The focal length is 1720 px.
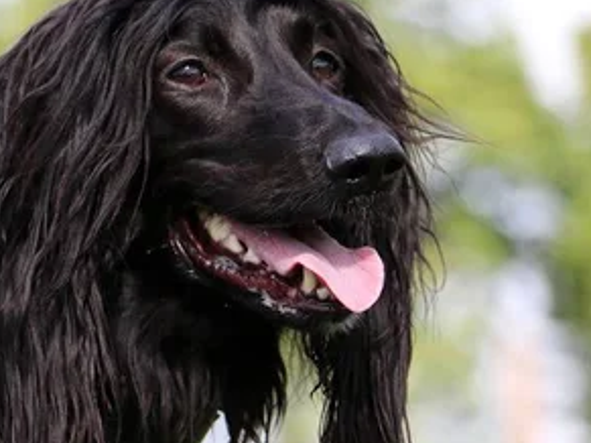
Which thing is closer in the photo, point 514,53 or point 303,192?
point 303,192

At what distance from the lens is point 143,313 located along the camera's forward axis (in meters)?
3.63

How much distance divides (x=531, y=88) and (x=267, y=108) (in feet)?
62.5

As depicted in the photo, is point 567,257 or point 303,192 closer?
point 303,192

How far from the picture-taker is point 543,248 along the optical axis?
23.0 meters

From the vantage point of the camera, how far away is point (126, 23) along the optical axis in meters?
3.79

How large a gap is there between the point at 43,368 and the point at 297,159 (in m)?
0.67

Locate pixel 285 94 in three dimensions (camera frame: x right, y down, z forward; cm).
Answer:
(-2, -27, 368)

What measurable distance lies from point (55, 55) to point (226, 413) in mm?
884

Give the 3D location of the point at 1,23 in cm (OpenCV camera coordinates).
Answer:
(-338, -227, 1965)

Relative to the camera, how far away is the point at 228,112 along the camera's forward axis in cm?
370

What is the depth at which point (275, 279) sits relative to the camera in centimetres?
364

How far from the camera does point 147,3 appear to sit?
3.84 m

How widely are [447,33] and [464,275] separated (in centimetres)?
316

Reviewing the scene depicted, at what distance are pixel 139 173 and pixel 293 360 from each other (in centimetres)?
63

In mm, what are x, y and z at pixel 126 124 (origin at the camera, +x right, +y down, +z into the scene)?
(-356, -204, 3632)

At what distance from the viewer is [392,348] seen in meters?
3.96

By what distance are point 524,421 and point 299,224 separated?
41.3ft

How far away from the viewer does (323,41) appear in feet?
13.3

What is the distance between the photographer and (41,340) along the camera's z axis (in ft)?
11.3

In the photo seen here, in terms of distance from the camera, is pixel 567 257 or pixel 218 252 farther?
pixel 567 257
